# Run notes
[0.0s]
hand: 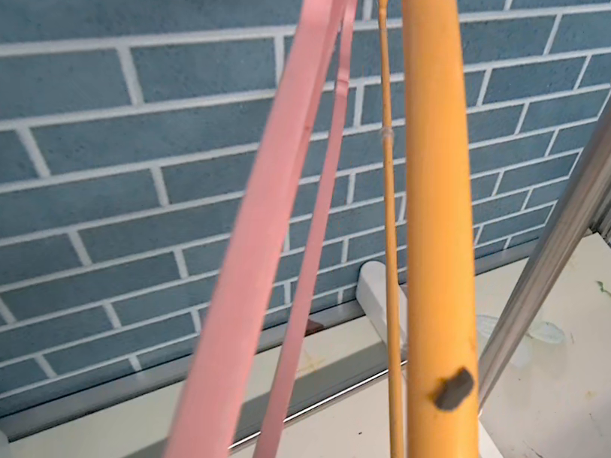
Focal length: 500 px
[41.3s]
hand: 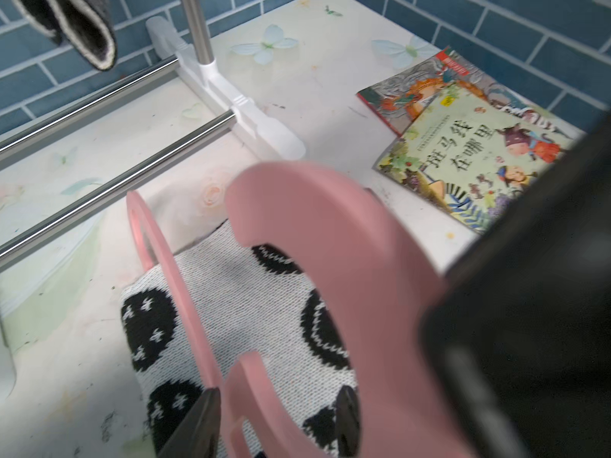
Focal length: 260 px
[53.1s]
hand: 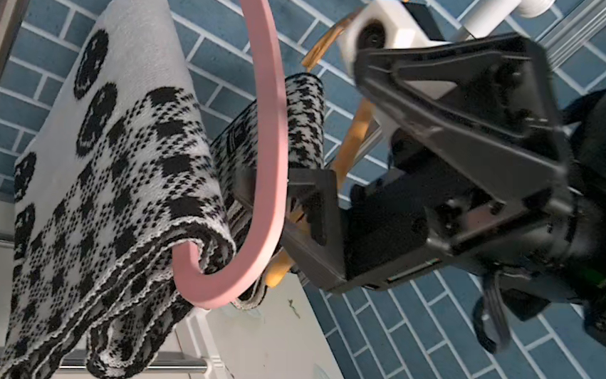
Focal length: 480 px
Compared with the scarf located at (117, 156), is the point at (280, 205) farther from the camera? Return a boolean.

False

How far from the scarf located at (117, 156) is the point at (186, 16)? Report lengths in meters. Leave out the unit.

0.304

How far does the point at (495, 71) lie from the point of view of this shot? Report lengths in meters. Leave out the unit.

0.209

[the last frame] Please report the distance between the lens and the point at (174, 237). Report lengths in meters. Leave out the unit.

0.265

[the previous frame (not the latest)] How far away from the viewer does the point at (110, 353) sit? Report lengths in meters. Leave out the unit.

0.221

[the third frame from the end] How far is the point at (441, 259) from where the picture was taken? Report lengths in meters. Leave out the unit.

0.065

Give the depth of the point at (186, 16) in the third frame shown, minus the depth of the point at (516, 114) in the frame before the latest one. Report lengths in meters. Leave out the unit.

0.194

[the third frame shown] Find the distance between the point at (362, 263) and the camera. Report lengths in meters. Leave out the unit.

0.254

